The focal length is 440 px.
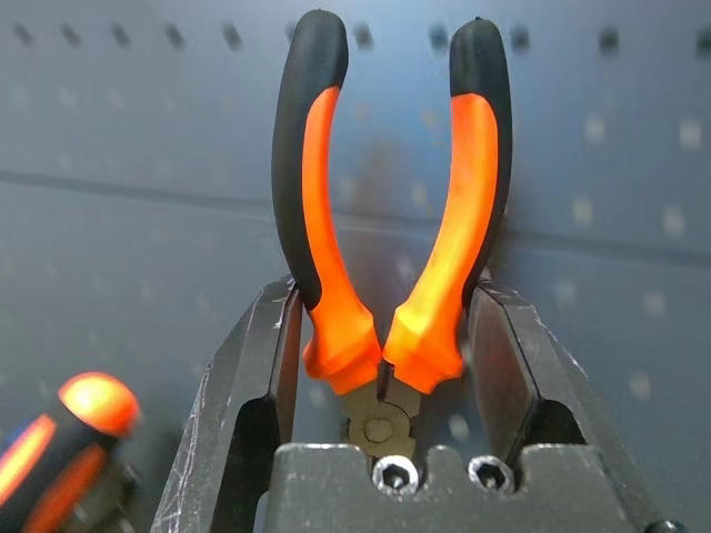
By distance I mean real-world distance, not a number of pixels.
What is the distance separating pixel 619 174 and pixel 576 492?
10.7 cm

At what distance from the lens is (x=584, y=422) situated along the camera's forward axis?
0.08m

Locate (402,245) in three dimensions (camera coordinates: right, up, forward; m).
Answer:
(0.019, 0.007, 0.154)

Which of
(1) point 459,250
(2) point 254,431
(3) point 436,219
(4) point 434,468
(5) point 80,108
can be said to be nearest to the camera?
(4) point 434,468

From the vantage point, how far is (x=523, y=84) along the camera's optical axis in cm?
14.3

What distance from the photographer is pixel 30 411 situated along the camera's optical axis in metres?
0.20

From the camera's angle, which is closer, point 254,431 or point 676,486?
point 254,431

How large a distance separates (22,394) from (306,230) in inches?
7.06

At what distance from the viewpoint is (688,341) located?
0.13 meters

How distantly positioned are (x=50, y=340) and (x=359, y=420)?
15.2 centimetres

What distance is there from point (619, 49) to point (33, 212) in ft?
0.80

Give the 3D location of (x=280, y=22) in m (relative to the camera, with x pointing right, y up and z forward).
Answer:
(-0.026, 0.093, 0.167)

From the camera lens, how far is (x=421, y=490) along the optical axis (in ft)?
0.21

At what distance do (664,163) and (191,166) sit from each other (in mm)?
166

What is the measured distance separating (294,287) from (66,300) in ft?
0.44

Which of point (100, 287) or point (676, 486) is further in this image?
point (100, 287)

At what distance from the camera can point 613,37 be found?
136 mm

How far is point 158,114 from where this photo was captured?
0.599ft

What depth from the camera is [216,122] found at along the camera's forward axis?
17.5cm

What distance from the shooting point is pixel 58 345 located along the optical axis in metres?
0.20

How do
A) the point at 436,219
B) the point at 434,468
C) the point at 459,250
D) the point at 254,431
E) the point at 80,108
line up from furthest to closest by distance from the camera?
the point at 80,108, the point at 436,219, the point at 459,250, the point at 254,431, the point at 434,468

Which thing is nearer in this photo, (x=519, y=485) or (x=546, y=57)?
(x=519, y=485)

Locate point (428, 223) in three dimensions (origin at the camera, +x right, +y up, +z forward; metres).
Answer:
(0.027, 0.015, 0.151)
